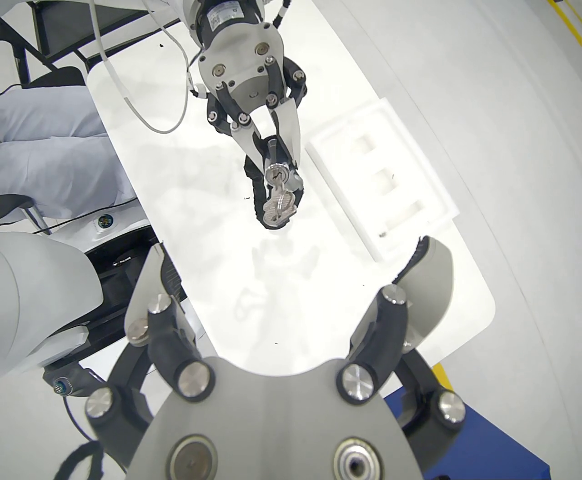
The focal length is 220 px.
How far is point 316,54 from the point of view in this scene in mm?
514

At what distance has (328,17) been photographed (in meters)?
1.187

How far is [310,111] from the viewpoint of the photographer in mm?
505

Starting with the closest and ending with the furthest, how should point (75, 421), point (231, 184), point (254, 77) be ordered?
point (254, 77), point (231, 184), point (75, 421)

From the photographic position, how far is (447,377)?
1039mm

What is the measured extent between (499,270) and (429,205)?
43.78 inches

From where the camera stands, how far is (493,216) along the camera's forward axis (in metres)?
1.131

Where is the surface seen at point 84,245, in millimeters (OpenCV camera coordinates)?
(-663, 56, 697)

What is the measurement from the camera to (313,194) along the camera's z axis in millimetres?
491

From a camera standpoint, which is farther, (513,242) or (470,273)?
(513,242)

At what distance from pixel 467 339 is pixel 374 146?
19.58 inches

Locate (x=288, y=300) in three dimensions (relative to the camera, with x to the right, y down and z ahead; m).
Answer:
(0.010, 0.154, 0.465)

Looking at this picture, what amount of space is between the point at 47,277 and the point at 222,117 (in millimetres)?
406

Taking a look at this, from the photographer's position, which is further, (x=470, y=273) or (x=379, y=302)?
(x=470, y=273)

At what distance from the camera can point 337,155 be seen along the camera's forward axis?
1.513 feet

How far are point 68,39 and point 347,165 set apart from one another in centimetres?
109.3

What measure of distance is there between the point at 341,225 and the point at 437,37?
1612mm

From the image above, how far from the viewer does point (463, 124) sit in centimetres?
117.5

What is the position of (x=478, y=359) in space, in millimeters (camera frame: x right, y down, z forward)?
(1040, 700, 1049)

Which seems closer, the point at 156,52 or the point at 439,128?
the point at 156,52

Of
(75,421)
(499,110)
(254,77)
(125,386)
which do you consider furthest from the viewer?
(499,110)

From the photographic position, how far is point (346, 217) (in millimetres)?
489

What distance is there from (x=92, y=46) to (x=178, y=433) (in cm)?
172.5
